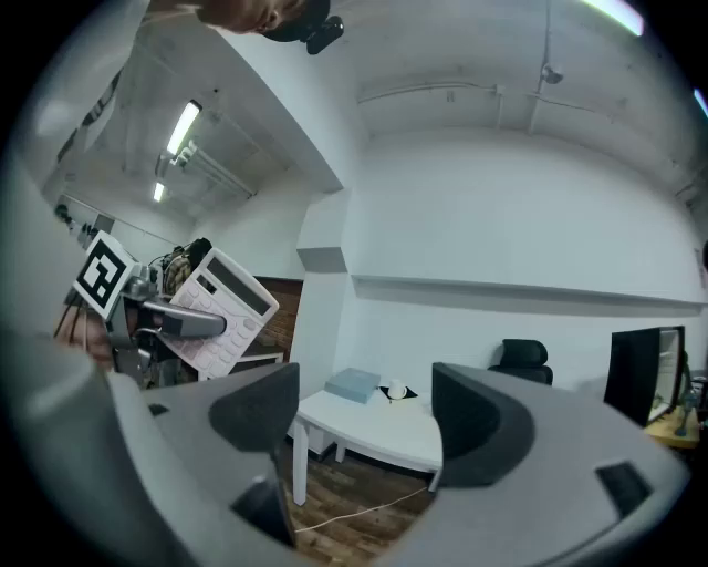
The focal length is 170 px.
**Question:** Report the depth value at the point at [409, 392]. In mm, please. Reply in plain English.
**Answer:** The point at [409, 392] has a depth from the camera of 901 mm.

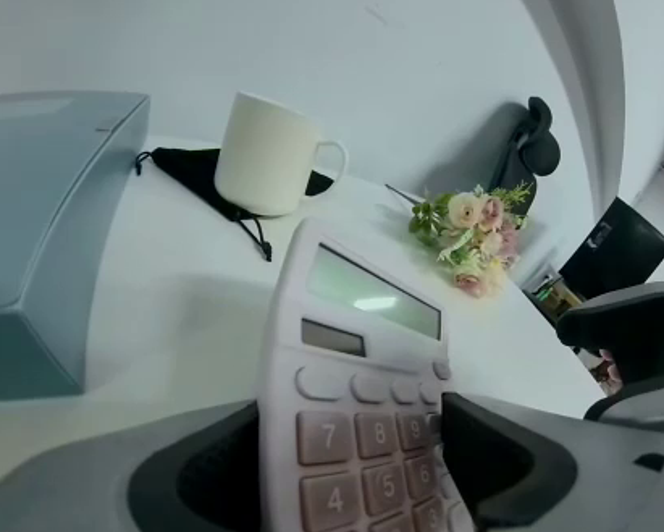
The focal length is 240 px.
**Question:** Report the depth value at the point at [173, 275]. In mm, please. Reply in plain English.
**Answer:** The point at [173, 275] has a depth from the camera of 147 mm.

